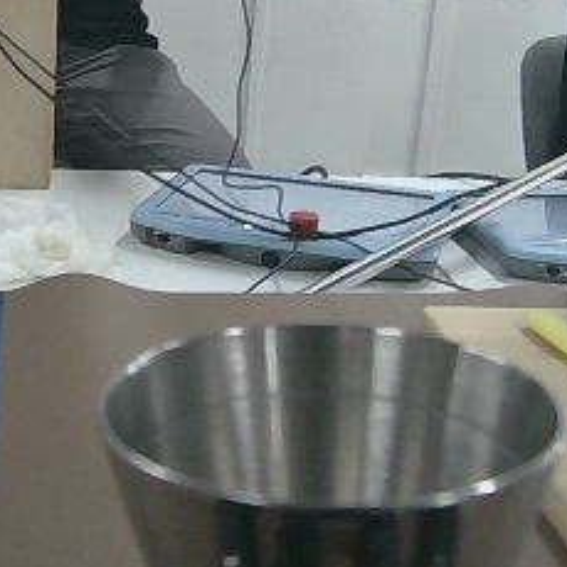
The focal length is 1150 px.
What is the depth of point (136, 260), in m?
1.057
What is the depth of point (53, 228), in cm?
102.4
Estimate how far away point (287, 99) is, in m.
2.650
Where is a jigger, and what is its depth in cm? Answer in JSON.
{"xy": [356, 533], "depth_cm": 17.5}
